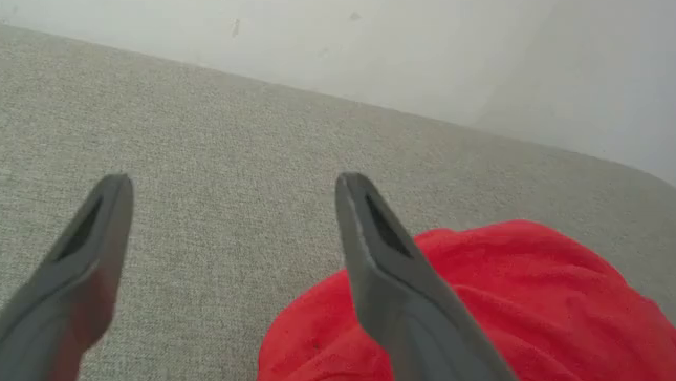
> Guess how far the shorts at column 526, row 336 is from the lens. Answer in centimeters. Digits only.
23.6
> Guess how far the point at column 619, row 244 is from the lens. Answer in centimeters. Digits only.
43.8
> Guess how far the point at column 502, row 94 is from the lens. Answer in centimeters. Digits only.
70.0
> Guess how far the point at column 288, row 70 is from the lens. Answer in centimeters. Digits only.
60.8
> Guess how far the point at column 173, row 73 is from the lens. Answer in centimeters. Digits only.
39.8
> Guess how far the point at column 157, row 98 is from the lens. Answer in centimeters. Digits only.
34.9
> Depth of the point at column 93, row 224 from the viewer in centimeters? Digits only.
8.4
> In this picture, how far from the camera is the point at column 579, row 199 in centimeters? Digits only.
48.0
